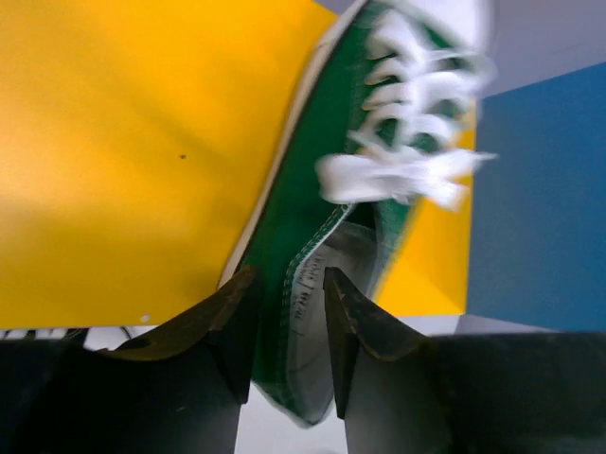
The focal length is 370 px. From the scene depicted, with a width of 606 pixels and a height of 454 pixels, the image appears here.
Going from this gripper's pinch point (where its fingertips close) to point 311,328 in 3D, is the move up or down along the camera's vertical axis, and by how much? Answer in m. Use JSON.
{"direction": "down", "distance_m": 0.021}

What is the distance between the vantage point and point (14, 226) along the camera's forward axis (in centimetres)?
14.1

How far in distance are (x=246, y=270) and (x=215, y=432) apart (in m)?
0.062

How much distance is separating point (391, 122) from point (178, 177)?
104 mm

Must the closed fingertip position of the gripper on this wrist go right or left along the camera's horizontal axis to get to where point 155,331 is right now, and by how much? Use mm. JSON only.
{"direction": "left", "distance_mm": 28}

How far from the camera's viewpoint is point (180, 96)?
0.179 m

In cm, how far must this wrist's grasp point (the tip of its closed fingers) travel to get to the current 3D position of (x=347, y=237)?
3.3

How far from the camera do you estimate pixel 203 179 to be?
0.186 m

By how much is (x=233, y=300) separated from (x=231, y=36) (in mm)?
154

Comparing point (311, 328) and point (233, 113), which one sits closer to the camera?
point (311, 328)

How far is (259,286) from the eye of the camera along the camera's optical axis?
14.4 centimetres

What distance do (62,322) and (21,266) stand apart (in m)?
0.027

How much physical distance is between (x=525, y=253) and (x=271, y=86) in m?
0.234

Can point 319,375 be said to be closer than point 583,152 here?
Yes

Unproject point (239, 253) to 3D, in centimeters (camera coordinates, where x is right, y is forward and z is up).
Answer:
(-3.4, 19.2, -1.1)

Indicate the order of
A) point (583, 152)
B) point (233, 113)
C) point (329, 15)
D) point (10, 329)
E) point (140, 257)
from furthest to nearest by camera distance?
1. point (583, 152)
2. point (329, 15)
3. point (233, 113)
4. point (140, 257)
5. point (10, 329)

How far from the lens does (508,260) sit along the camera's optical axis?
303mm

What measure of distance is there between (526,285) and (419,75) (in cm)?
20.4

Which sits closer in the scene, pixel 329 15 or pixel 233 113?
pixel 233 113

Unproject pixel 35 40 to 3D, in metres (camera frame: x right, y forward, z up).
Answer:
(-0.107, 0.145, 0.076)

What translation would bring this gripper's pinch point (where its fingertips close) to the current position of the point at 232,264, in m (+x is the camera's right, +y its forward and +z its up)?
(-0.032, 0.042, 0.000)

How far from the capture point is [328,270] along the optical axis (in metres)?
0.136

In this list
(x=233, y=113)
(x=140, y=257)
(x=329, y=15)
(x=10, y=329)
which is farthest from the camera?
(x=329, y=15)

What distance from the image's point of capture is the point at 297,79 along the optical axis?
219 mm

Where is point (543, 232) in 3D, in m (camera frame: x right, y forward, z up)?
(0.184, 0.283, 0.000)

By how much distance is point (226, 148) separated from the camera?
19.4 centimetres

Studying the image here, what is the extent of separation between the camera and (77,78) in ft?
0.503
